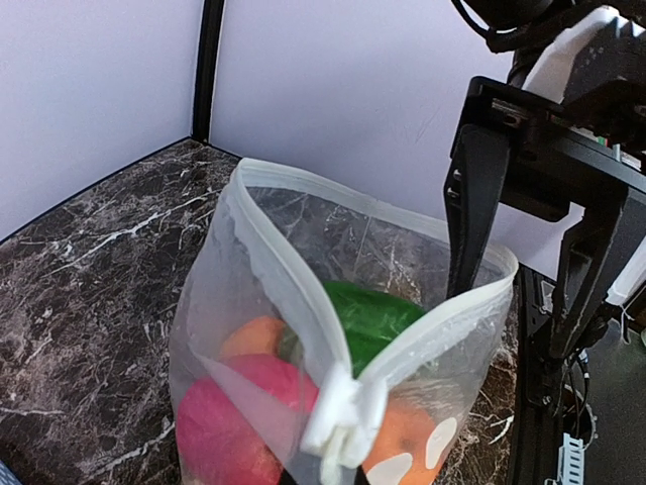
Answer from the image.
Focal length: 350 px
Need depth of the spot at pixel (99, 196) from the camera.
18.8 inches
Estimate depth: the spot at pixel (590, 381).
15.2 inches
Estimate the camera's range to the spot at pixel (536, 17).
5.0 inches
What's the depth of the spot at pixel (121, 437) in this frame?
9.6 inches
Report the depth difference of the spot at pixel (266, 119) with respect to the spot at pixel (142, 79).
5.4 inches
